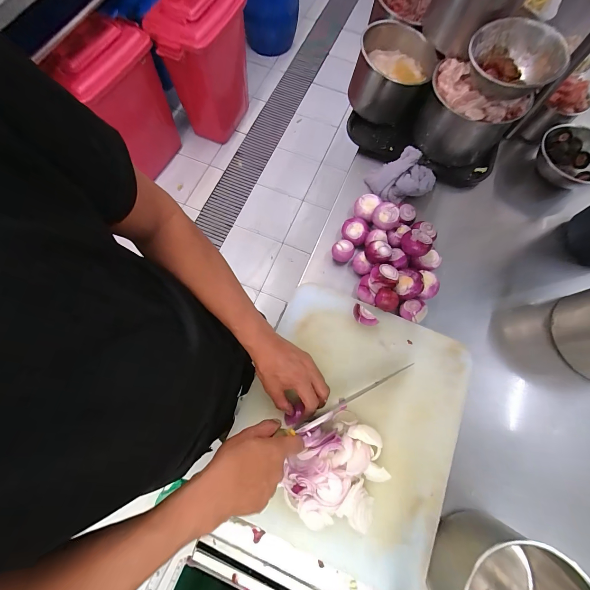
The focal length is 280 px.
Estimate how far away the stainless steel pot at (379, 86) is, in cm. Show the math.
Edges: (408, 25), (371, 123)
Actual size ≈ 24.3 cm
Size in the image = √((408 − 371)² + (123 − 25)²) = 105 px
Depth = focal length × actual size / size in the image = 280 × 24.3 / 105 = 64.8 cm
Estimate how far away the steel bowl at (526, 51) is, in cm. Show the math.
Edges: (468, 58), (569, 58)
Actual size ≈ 18.1 cm
Size in the image = 569 − 468 = 101 px
Depth = focal length × actual size / size in the image = 280 × 18.1 / 101 = 50.2 cm
